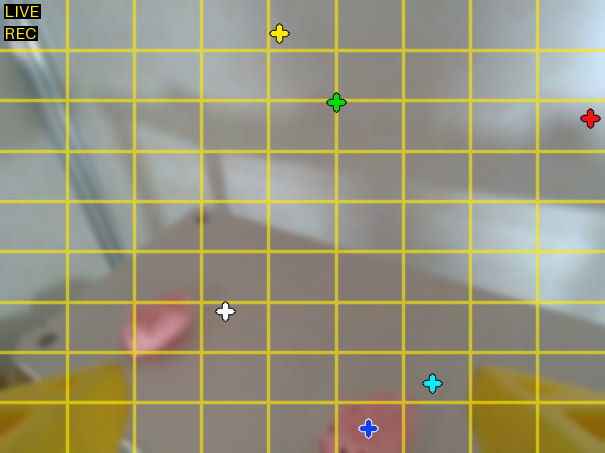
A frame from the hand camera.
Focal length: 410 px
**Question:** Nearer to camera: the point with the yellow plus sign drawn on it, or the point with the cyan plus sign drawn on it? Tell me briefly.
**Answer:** Going with the point with the cyan plus sign drawn on it.

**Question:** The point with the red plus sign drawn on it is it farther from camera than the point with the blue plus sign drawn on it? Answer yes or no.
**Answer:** yes

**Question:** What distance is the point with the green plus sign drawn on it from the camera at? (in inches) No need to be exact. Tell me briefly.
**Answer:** 16 inches, roughly.

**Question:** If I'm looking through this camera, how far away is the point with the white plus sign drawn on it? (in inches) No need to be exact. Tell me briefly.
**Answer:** Close to 11 inches.

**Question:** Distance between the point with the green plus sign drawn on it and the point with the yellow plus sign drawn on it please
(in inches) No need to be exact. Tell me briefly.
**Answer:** Straight line: 3 inches.

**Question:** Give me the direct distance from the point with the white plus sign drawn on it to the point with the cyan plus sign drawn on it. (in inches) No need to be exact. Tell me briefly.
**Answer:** Somewhere around 6 inches.

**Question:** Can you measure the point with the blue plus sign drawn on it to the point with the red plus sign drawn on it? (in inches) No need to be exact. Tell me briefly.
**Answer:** About 11 inches.

